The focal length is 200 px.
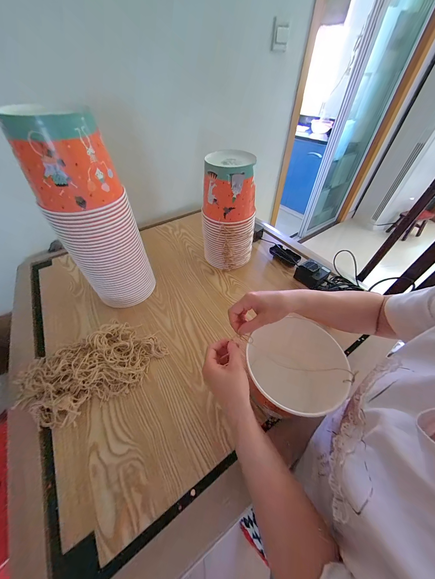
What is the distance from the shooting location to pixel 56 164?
0.31 m

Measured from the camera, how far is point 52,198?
0.34 m

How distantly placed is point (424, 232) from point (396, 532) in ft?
9.00

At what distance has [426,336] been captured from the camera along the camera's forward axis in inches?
10.30

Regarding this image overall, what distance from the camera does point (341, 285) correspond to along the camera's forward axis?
1.855 feet

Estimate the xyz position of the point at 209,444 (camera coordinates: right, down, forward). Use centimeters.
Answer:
(-1.5, 27.8, 35.3)

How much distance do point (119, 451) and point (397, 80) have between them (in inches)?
93.10

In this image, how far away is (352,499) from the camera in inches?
7.88

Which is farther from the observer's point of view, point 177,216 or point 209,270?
point 177,216

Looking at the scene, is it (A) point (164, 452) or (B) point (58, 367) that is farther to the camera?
(B) point (58, 367)

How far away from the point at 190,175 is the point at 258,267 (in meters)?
0.40

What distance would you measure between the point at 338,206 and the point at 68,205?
2.33 meters

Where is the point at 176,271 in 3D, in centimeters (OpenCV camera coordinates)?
(-13.9, -6.0, 65.9)

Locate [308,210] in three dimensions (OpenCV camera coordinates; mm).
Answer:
(891, -778, 1935)

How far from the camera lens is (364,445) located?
238mm

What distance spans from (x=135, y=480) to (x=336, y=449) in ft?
1.03

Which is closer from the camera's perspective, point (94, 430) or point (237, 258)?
point (94, 430)

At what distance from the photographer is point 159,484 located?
31.8cm

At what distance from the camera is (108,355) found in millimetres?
423

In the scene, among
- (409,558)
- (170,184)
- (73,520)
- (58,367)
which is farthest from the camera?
(170,184)

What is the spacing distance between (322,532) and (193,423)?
0.22 meters

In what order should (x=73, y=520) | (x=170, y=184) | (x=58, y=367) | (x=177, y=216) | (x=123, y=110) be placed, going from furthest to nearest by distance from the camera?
(x=177, y=216) > (x=170, y=184) > (x=123, y=110) > (x=58, y=367) > (x=73, y=520)

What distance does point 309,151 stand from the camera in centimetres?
179.5
